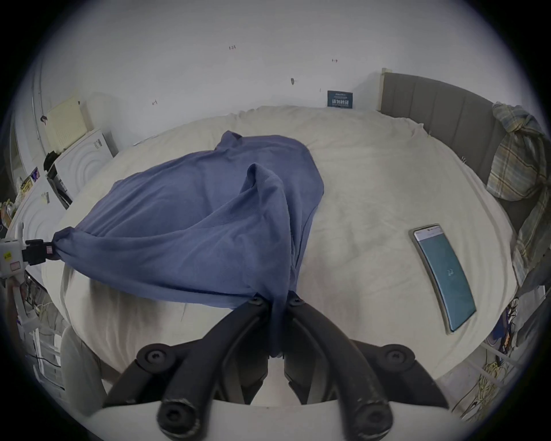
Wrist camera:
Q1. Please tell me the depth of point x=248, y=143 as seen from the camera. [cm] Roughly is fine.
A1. 33

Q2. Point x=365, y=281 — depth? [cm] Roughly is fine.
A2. 16

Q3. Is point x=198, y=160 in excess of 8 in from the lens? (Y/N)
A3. Y

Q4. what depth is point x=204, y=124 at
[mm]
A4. 693

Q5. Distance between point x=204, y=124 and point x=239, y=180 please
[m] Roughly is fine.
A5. 0.68

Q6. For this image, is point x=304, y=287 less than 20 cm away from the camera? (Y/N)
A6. Y

